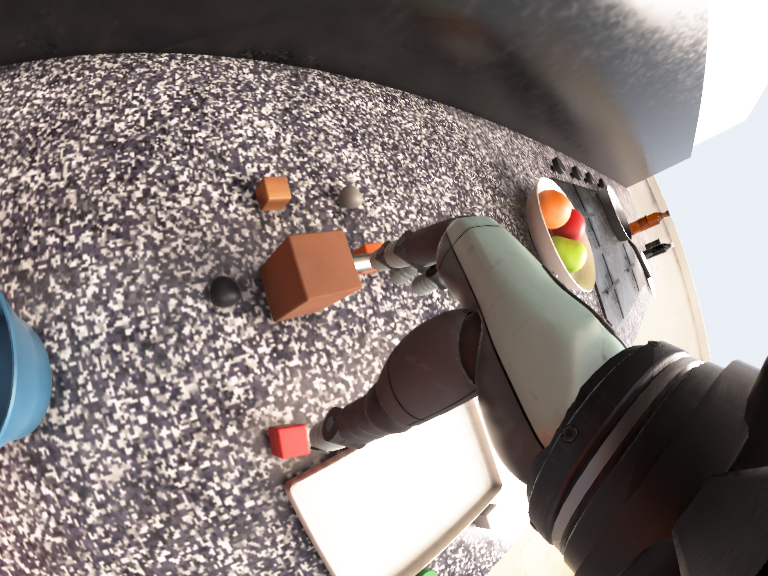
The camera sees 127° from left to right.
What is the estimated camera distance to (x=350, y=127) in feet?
1.409

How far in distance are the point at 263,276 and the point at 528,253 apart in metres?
0.232

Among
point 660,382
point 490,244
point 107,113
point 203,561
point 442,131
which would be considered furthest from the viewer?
point 442,131

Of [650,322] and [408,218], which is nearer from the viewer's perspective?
[408,218]

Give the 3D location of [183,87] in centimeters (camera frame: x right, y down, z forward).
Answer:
(-22.0, -22.0, 29.2)

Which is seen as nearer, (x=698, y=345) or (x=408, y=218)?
(x=408, y=218)

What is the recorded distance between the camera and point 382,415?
0.119 meters

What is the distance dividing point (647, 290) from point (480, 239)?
6.468 ft

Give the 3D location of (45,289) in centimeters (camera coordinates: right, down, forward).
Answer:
(-25.7, 0.1, 17.5)

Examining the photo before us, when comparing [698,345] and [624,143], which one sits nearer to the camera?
[624,143]

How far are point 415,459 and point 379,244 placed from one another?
0.750ft

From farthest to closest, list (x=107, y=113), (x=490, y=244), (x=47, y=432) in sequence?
(x=107, y=113) > (x=47, y=432) > (x=490, y=244)

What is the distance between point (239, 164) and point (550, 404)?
13.41 inches

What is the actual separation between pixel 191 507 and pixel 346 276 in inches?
8.63

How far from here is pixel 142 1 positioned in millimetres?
204

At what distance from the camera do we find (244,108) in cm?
33.5

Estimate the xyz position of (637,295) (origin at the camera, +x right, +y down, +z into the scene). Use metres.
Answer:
(1.097, 0.032, 1.227)

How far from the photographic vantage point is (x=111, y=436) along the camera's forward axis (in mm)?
180

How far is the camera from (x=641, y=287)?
1.351m

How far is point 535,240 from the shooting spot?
1.985 ft

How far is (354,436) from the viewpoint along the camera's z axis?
0.134 m

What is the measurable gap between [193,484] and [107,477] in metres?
0.068

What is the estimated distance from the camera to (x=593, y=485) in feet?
0.161
